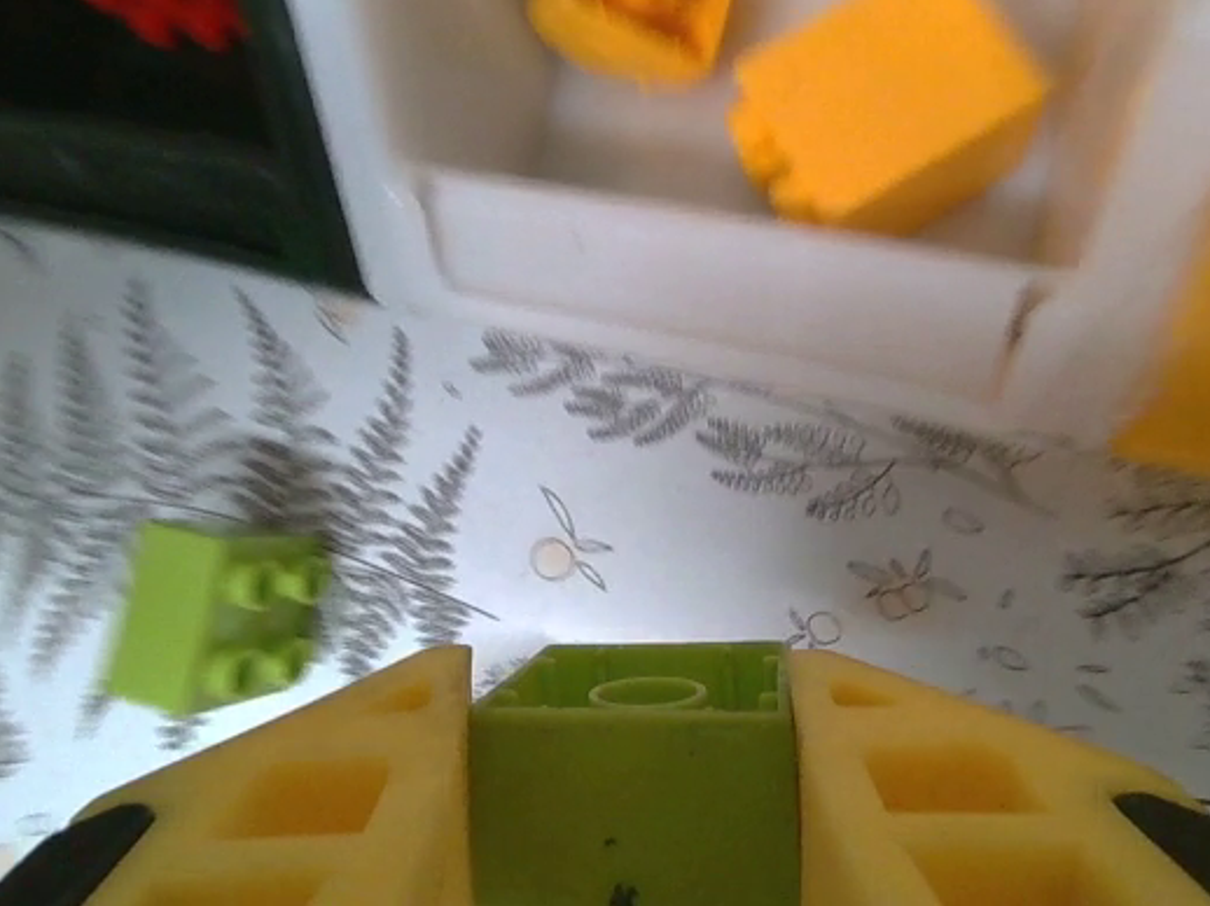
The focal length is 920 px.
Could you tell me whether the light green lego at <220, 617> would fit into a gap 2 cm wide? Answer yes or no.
No.
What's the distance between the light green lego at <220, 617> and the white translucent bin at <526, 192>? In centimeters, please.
9.4
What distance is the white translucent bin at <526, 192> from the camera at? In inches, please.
5.6
